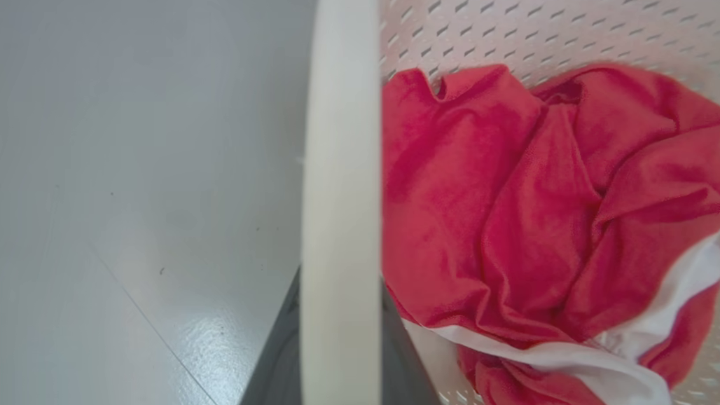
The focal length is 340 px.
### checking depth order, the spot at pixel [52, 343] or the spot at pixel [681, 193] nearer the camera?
the spot at pixel [681, 193]

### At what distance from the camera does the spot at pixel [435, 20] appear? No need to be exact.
about 6 in

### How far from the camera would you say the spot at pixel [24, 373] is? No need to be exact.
about 7 in

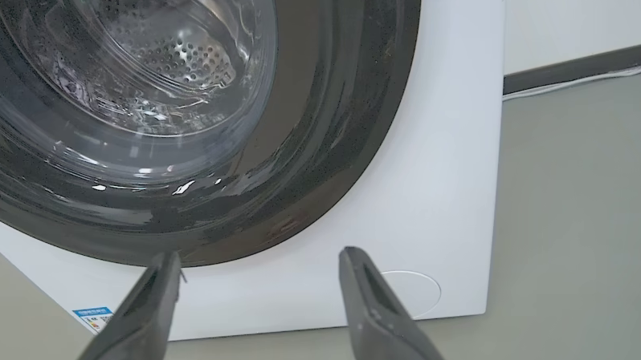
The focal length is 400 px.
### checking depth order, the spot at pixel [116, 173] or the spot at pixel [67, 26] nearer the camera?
the spot at pixel [67, 26]

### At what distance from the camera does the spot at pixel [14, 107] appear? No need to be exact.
about 13 in

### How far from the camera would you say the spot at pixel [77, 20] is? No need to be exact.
about 12 in

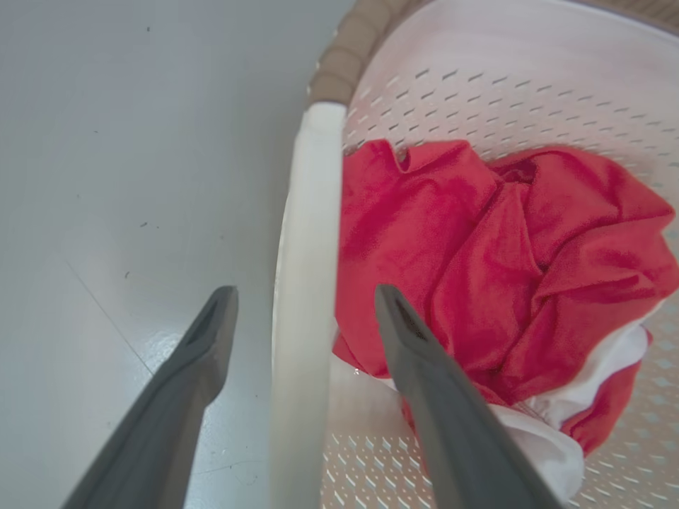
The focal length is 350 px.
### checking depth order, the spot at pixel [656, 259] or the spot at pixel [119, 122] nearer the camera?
the spot at pixel [656, 259]

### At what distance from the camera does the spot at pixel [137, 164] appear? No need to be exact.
about 8 in

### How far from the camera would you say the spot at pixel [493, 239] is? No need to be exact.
about 8 in

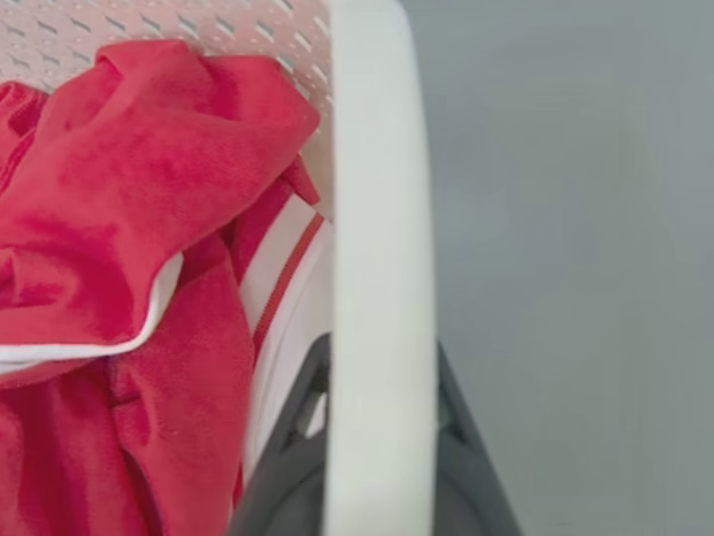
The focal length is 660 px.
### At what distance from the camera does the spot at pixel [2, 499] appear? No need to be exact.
about 6 in

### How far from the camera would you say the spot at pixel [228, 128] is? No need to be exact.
about 6 in

